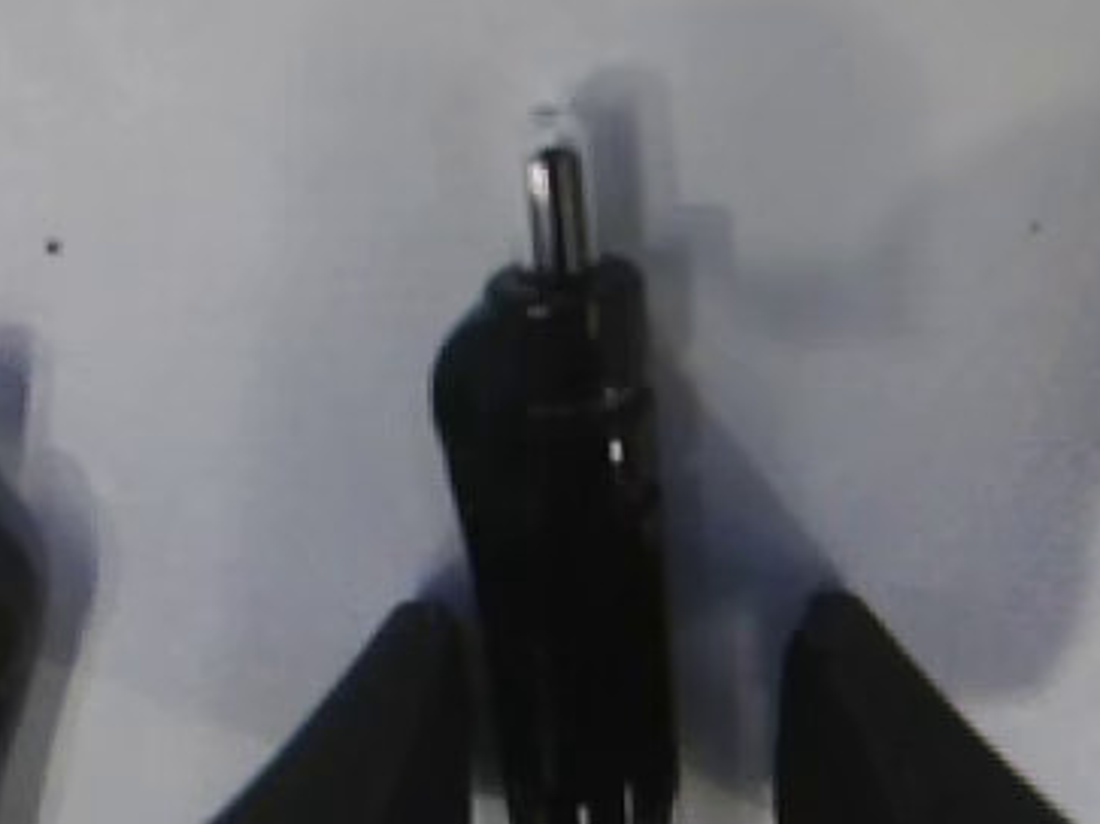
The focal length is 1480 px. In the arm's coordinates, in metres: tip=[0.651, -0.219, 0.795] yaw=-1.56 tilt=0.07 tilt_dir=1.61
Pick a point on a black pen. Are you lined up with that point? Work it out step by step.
Black pen: pixel (580, 664)
Going straight down, the gripper lands at: (616, 642)
Gap right in the picture: about -0.002 m
Gap up in the picture: about 0.006 m
Picture right, in the arm's axes = (cos(yaw), sin(yaw)) = (cos(-1.56), sin(-1.56)) = (0.011, -1.000)
Picture up, in the arm's axes = (-sin(yaw), cos(yaw)) = (1.000, 0.011)
Move = gap right * picture right + gap up * picture up = -0.002 * (0.011, -1.000) + 0.006 * (1.000, 0.011) = (0.006, 0.002) m
Target = tip + move = (0.651, -0.219) + (0.006, 0.002) = (0.657, -0.217) m
Distance to move = sqrt(0.006^2 + 0.002^2) = 0.006 m
Lined up (within 0.02 m)? 0.006 < 0.02, so yes
